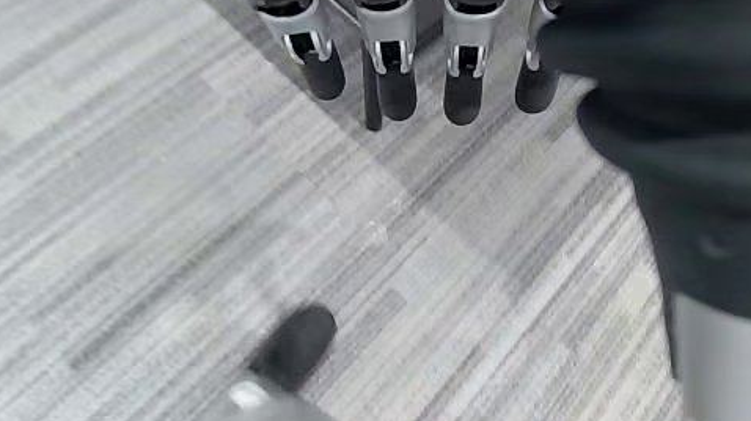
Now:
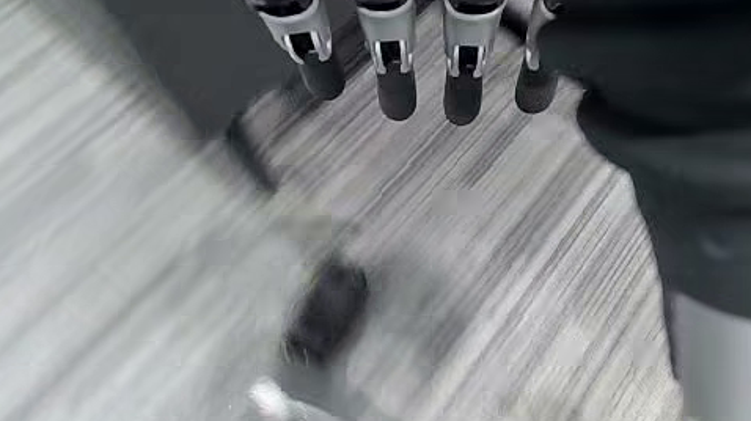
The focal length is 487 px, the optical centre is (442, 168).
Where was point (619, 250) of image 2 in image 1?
hidden
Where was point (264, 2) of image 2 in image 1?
on the gripper
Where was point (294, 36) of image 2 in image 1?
on the gripper
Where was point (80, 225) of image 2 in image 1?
[196, 139]
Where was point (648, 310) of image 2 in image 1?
hidden
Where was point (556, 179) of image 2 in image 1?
hidden
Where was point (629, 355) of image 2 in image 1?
hidden
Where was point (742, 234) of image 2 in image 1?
on the gripper
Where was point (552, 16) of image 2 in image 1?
on the gripper
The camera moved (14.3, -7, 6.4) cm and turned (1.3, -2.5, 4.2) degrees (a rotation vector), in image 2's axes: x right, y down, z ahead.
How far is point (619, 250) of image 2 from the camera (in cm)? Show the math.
Match in image 1: hidden, so can't triangulate
Depth by eye ≈ 68.5 cm
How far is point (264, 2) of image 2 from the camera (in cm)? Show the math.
Match in image 1: it moves with the camera, so can't triangulate
Depth by eye ≈ 11.9 cm
